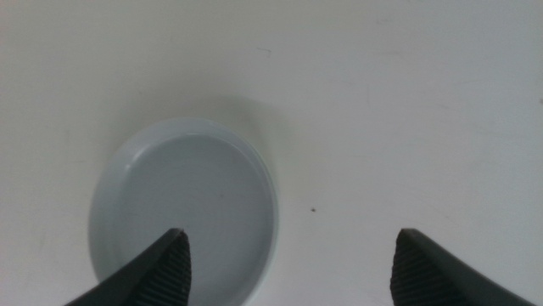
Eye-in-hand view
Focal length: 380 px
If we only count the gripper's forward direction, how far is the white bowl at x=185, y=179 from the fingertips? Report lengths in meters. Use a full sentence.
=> The fingertips would come level with the white bowl at x=185, y=179 after a forward move of 0.224m.
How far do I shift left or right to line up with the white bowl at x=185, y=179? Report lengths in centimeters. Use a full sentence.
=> Seen from the wrist camera, the white bowl at x=185, y=179 is offset from the fingertips by 8.7cm left.
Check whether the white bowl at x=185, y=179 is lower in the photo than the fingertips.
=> No.
